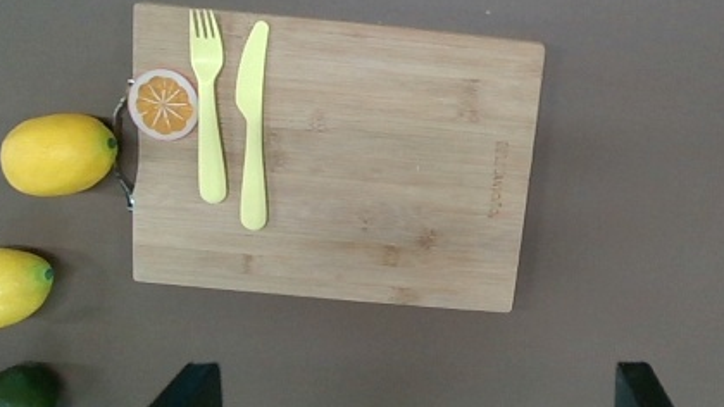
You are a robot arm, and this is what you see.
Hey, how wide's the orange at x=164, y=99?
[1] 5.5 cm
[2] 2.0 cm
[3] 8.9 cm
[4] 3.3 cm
[1]
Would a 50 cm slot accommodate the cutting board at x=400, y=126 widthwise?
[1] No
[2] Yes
[2]
